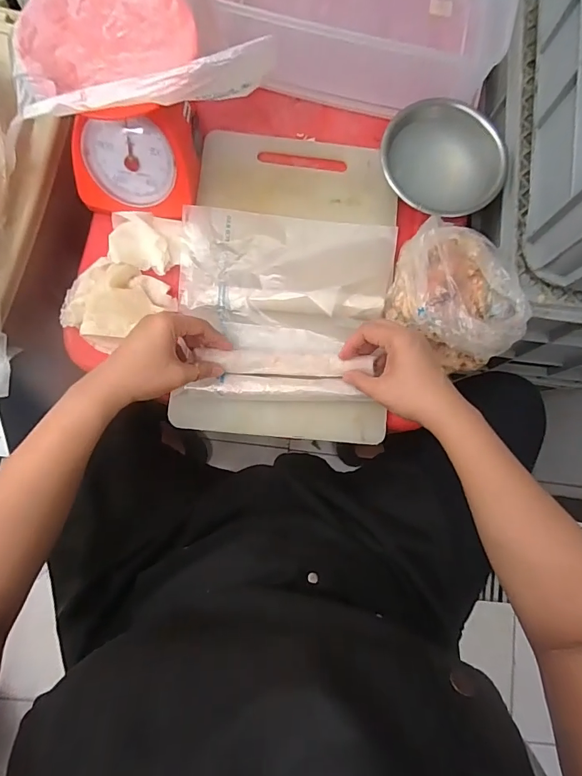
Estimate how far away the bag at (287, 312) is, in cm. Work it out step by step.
Opposite edges: (178, 298), (385, 298)
True size ≈ 24.5 cm
Size in pixels = 385 − 178 = 207 px
Focal length ≈ 430 px
Distance = focal length × true size / size in pixels = 430 × 24.5 / 207 = 50.9 cm
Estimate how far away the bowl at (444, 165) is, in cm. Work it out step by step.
Opposite edges: (380, 158), (507, 158)
True size ≈ 15.8 cm
Size in pixels = 507 − 380 = 127 px
Distance = focal length × true size / size in pixels = 430 × 15.8 / 127 = 53.5 cm
